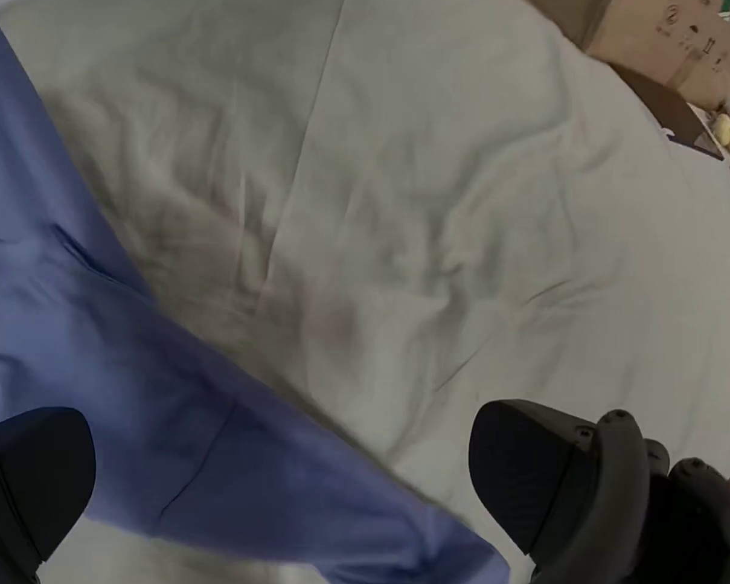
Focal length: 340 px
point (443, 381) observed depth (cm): 22
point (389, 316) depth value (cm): 23
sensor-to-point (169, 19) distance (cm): 29
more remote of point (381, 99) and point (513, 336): point (381, 99)
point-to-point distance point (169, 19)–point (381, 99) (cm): 31
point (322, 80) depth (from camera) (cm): 28
